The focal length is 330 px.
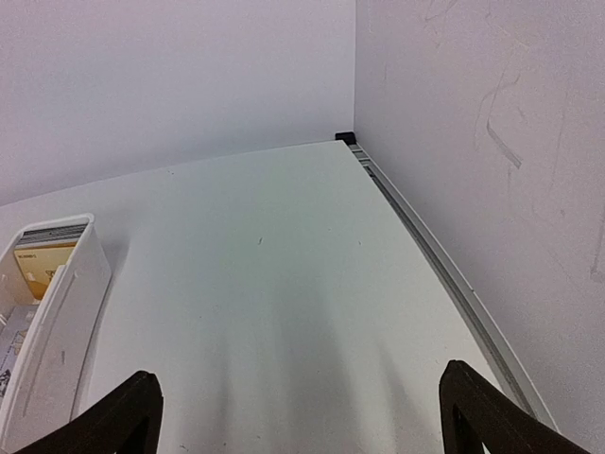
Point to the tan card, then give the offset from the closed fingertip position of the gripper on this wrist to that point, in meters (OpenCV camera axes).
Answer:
(43, 267), offset (-0.223, -0.017, 0.133)

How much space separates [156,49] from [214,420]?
43.2 cm

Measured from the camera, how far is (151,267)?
275 millimetres

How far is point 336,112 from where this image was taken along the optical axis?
1.566ft

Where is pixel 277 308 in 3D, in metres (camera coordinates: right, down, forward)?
(-0.014, 0.060, 0.235)

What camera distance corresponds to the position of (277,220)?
1.043 feet

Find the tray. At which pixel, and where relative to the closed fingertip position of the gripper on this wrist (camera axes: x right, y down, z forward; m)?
(66,345), offset (-0.158, 0.030, 0.083)

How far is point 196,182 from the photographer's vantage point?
0.391 m

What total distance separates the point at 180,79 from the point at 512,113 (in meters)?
0.401

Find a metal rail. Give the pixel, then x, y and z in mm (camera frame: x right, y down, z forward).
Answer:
(444, 265), at (130, 33, 262)

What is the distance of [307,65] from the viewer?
0.426m

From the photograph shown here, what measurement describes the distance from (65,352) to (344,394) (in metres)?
0.189

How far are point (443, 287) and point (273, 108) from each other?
345mm

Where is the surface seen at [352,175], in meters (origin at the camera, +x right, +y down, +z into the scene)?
(0.067, -0.062, 0.381)

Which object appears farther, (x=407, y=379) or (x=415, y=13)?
(x=415, y=13)

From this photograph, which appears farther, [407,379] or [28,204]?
[28,204]

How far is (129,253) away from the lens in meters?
0.291

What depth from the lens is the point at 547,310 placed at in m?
0.172

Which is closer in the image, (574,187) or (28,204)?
(574,187)

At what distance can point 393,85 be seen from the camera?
0.352 meters
